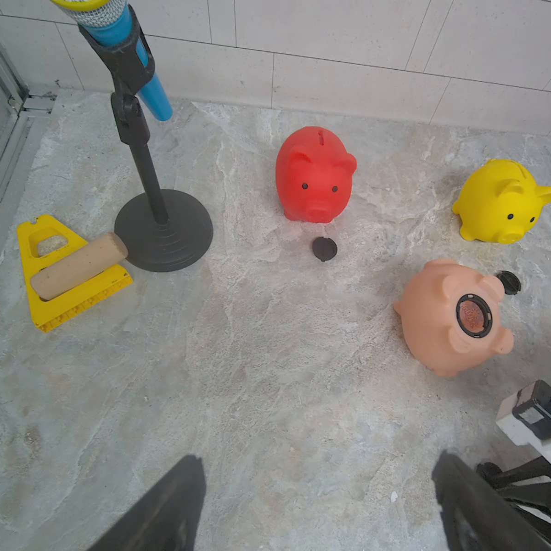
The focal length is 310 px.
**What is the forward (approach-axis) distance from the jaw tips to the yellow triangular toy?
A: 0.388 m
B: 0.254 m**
B

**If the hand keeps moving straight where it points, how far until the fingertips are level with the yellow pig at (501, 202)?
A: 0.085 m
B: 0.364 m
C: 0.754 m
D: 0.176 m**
B

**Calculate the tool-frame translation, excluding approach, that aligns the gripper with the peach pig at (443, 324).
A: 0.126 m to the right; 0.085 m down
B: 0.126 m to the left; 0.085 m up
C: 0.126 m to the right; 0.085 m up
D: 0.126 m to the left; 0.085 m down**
A

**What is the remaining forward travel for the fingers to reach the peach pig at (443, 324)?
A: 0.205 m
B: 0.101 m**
A

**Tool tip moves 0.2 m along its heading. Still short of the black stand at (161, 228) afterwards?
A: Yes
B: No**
A

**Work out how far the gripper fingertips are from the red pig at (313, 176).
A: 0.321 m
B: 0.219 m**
A

